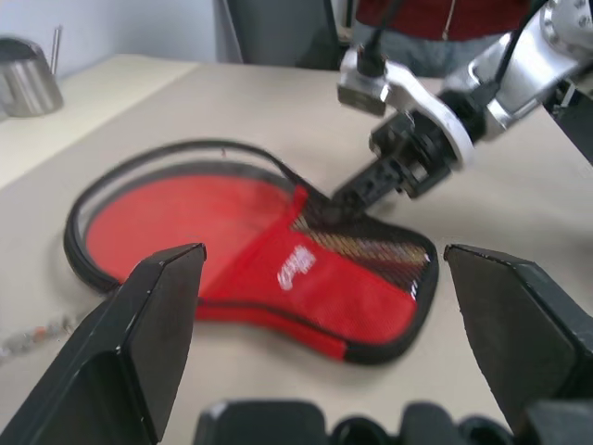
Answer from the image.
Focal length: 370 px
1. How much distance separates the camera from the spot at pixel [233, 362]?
8.5 inches.
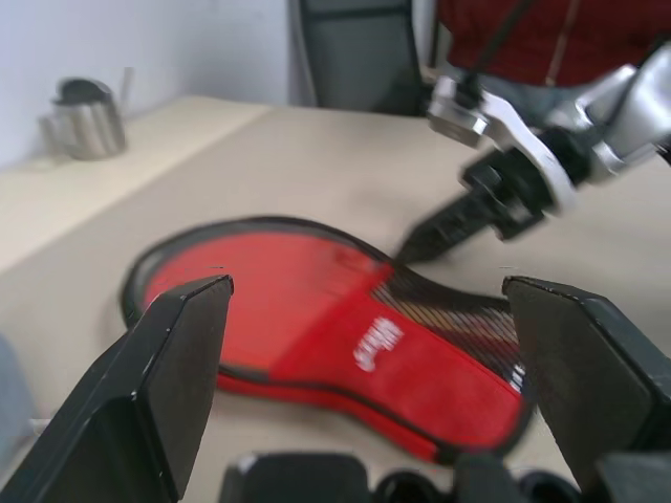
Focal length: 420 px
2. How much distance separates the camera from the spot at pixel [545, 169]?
9.7 inches.
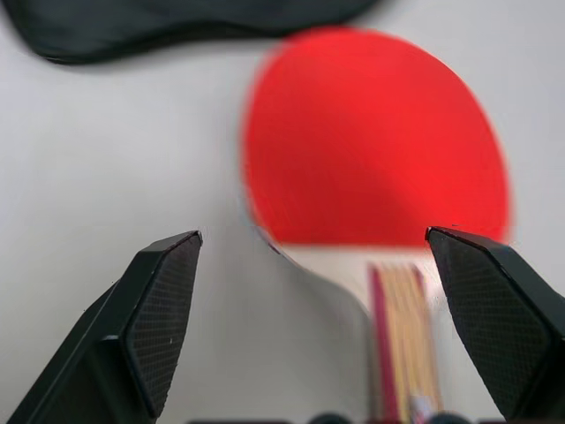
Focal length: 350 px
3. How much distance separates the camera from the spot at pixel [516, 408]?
2.6 inches.
